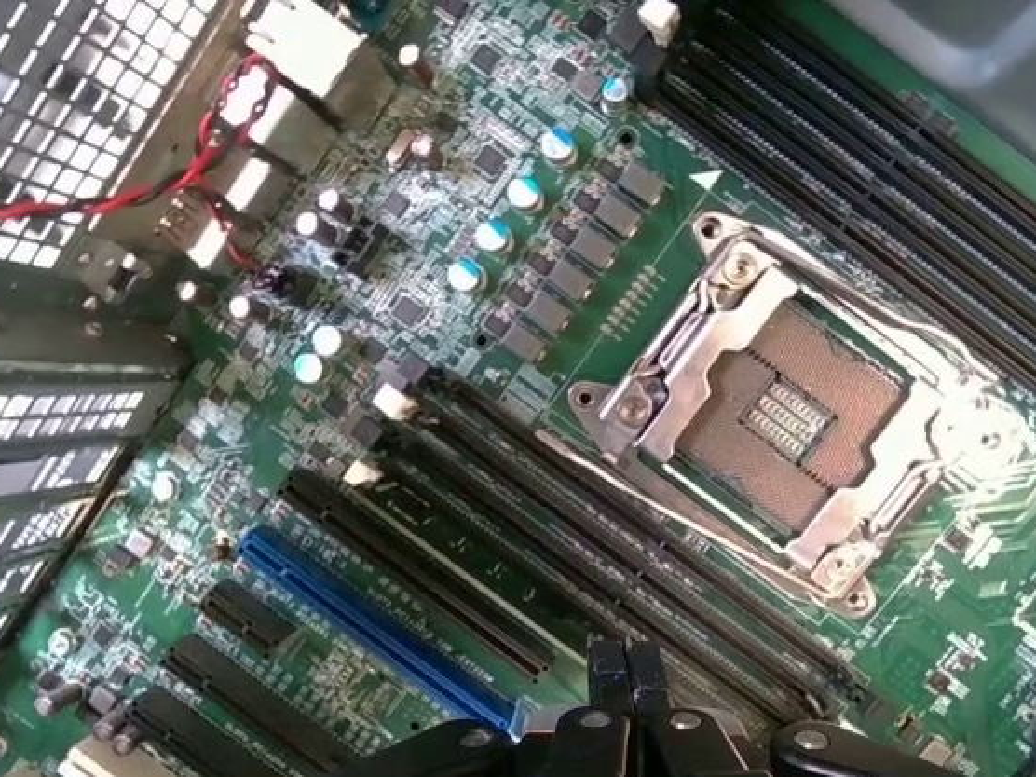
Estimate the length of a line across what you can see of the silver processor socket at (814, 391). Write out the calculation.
Physical span ≈ 7.5 cm
Opposite edges: (716, 535), (878, 300)
Apparent span = √((878 − 716)² + (535 − 300)²) = 285 px
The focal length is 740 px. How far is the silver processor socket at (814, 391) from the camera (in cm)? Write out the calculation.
Distance = focal length × physical span / apparent span = 740 × 7.5 / 285 = 19.5 cm
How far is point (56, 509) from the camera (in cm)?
19.7
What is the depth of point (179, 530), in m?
0.21
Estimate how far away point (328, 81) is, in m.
0.17
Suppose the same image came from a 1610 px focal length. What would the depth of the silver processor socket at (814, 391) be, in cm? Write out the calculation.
Distance = focal length × physical span / apparent span = 1610 × 7.5 / 285 = 42.4 cm
